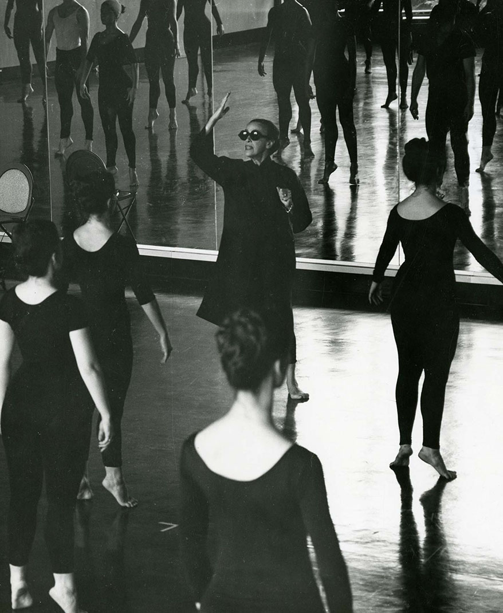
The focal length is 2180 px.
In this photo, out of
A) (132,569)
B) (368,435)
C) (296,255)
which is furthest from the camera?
(296,255)

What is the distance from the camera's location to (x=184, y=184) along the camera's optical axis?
9562mm

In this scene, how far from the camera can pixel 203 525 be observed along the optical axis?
374 centimetres

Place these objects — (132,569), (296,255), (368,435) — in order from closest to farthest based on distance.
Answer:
(132,569) < (368,435) < (296,255)

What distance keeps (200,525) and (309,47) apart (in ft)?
12.3

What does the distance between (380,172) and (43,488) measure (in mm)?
2852

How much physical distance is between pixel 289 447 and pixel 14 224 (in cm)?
327

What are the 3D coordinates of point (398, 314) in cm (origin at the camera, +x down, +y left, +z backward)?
(2, -44, -652)

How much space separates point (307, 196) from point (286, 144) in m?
0.41

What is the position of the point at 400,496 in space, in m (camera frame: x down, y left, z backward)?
(0.56, -0.44, -6.38)

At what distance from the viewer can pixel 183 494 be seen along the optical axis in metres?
3.89

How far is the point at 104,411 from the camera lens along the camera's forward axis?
20.4 ft

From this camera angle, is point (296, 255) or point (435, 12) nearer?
point (435, 12)

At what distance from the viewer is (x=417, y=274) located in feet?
20.7

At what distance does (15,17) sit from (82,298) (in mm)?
2808

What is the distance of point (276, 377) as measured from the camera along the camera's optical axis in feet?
13.3

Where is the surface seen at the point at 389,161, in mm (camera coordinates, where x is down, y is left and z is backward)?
(-573, -543, -8586)

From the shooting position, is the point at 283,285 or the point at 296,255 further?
the point at 296,255

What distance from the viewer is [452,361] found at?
7.73 metres

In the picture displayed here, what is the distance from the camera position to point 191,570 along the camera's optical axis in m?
4.10

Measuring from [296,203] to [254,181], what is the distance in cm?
16

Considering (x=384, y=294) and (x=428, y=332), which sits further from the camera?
(x=384, y=294)

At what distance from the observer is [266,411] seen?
4.07 m
